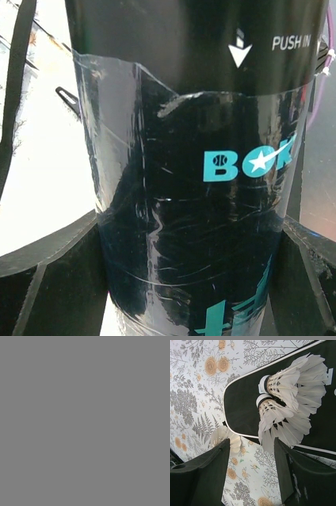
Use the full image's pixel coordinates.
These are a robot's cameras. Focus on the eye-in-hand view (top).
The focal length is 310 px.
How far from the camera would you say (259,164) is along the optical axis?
74mm

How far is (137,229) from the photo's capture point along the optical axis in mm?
86

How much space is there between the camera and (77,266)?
9.4 cm

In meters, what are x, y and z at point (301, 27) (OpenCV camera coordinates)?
(0.028, -0.029, 0.062)

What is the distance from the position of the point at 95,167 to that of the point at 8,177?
1.072 ft

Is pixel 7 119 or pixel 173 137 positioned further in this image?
pixel 7 119

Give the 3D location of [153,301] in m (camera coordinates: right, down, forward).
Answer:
(-0.004, 0.043, 0.099)

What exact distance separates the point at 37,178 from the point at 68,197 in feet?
0.141

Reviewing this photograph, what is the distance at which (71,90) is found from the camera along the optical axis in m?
0.413

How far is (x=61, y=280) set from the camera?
82 mm

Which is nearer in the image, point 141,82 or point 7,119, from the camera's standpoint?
point 141,82

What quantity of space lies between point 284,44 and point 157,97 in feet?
0.093

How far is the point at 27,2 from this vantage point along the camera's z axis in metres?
0.442

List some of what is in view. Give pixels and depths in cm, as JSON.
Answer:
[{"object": "black shuttlecock tube", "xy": [191, 215], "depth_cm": 7.8}]

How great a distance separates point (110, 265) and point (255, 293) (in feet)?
0.166

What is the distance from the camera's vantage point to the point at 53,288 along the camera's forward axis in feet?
0.256

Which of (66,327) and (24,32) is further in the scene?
(24,32)

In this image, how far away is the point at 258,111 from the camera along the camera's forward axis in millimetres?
67
